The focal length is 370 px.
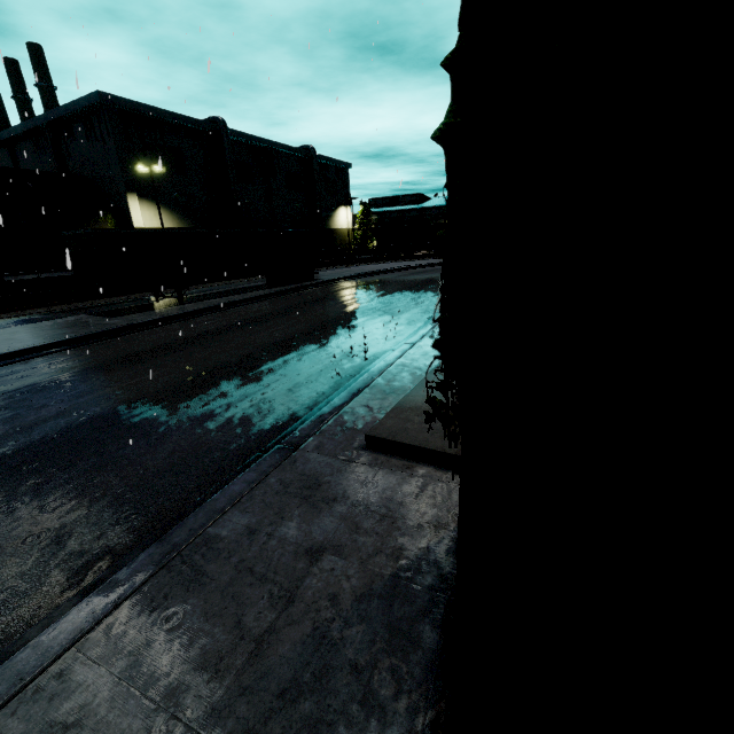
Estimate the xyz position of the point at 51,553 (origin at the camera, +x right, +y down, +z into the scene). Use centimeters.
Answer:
(-338, 199, 392)

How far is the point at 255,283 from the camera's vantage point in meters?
27.8

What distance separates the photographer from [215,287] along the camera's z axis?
28250mm

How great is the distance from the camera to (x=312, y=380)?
8469 millimetres

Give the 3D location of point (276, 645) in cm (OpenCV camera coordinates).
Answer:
(-65, 201, 265)

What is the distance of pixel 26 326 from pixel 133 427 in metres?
13.6

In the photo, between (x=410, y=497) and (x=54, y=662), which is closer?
(x=54, y=662)

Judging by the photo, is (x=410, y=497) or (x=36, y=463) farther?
(x=36, y=463)

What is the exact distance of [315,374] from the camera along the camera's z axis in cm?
883

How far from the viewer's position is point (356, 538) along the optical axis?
356 centimetres

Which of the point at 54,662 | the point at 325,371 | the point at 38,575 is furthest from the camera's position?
the point at 325,371

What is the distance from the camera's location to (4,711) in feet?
7.69

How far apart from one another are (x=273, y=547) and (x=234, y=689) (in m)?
1.17

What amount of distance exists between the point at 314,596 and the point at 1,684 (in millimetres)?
2119

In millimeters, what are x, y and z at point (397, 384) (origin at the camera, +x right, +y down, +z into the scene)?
(600, 351, 7246)

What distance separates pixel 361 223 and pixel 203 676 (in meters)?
69.9

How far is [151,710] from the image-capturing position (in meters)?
2.31

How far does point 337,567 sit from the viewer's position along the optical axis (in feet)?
10.7

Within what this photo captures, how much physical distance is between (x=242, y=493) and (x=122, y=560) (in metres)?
1.26

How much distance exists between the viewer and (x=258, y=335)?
12945 mm

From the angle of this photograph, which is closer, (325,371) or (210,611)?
(210,611)

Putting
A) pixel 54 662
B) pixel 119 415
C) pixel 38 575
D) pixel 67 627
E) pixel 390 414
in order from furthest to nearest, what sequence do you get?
pixel 119 415 → pixel 390 414 → pixel 38 575 → pixel 67 627 → pixel 54 662

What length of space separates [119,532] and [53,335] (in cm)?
1298
